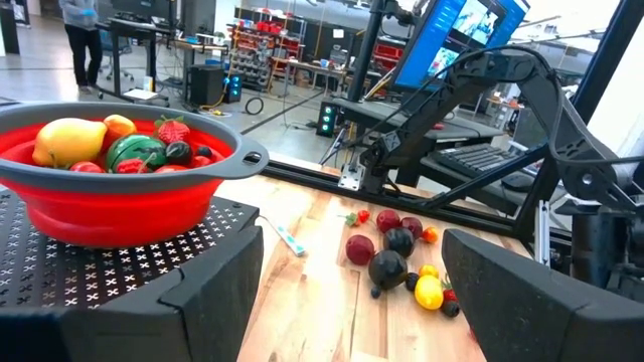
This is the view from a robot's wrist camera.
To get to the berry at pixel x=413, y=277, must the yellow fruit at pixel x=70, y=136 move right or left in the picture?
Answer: right
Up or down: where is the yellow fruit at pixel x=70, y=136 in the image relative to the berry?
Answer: up
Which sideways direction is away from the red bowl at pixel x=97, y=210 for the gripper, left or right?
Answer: right
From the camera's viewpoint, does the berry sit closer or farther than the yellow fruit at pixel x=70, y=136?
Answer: farther
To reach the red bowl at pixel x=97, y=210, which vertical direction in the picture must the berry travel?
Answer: up
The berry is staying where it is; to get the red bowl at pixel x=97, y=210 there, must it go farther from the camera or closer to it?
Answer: farther
